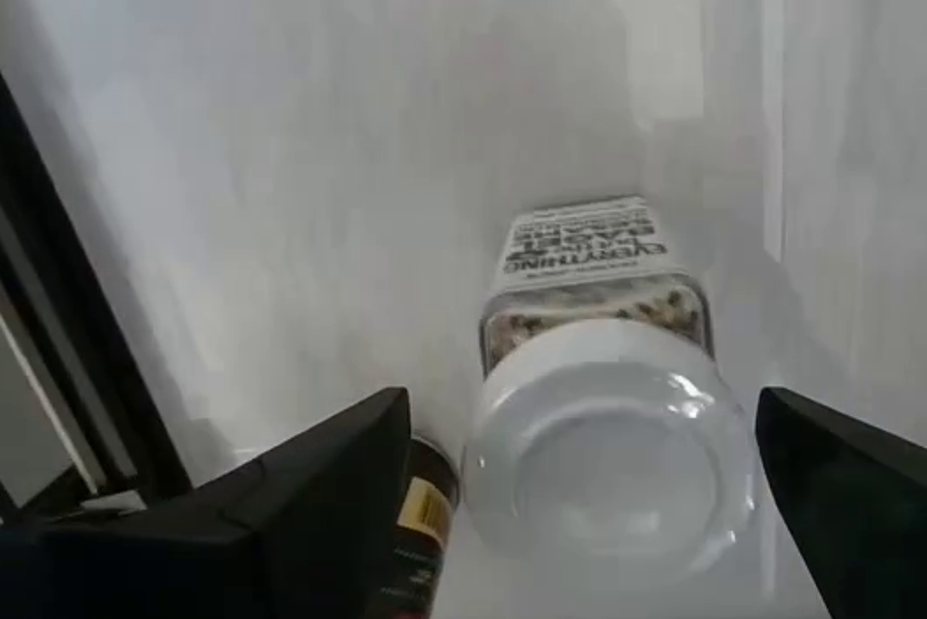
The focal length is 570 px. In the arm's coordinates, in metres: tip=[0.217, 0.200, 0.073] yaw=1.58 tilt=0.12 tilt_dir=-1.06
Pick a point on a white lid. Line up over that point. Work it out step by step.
White lid: at (610, 447)
Going straight down, the gripper lands at: (591, 416)
Gap right in the image ≈ 0.003 m
Gap up in the image ≈ 0.007 m (measured parallel to the ground, though from here the point appears below the landing spot)
Image right, in the arm's axes = (cos(yaw), sin(yaw)) = (cos(1.58), sin(1.58)) = (-0.009, 1.000)
Image up, in the arm's axes = (-sin(yaw), cos(yaw)) = (-1.000, -0.009)
Move = gap right · image right + gap up · image up = 0.003 · (-0.009, 1.000) + 0.007 · (-1.000, -0.009) = (-0.007, 0.003) m
New position = tip + move = (0.217, 0.200) + (-0.007, 0.003) = (0.210, 0.203) m
Length of the move = √((-0.007)² + 0.003²) = 0.008 m
Already lined up (within 0.02 m)? 0.008 < 0.02, so yes
